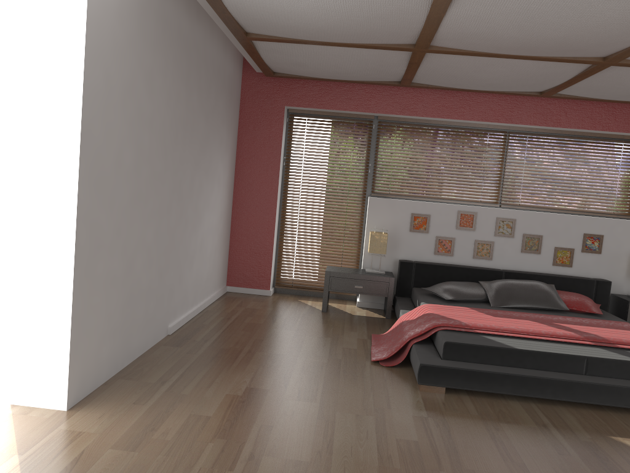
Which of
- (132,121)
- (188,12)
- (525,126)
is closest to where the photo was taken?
(132,121)

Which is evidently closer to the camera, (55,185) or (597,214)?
(55,185)

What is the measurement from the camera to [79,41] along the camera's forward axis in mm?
2629

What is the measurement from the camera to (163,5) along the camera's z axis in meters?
3.57

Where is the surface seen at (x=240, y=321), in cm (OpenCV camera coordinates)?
(-67, 76, 490)

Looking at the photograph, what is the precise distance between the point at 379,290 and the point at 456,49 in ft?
7.93

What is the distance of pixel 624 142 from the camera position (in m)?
5.87

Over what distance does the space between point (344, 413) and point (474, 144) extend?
13.0 ft

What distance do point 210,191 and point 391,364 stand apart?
2.34 m

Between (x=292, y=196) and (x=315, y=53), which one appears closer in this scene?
(x=315, y=53)

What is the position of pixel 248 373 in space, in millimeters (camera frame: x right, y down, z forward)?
(-433, 896, 3571)

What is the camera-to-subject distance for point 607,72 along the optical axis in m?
4.40

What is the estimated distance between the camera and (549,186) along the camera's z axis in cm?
599

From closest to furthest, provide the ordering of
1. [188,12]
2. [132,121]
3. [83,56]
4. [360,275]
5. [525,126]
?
1. [83,56]
2. [132,121]
3. [188,12]
4. [360,275]
5. [525,126]

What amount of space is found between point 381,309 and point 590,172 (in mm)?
2717

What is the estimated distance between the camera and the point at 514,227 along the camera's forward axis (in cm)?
576

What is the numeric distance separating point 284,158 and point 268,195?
0.49 m

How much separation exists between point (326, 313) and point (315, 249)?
3.18ft

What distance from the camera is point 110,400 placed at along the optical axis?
9.71 ft

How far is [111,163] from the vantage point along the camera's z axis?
119 inches

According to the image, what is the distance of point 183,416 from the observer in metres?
2.85

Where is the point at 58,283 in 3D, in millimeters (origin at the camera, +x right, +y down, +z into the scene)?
(-1287, 236, 2734)

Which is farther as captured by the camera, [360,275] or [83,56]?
[360,275]
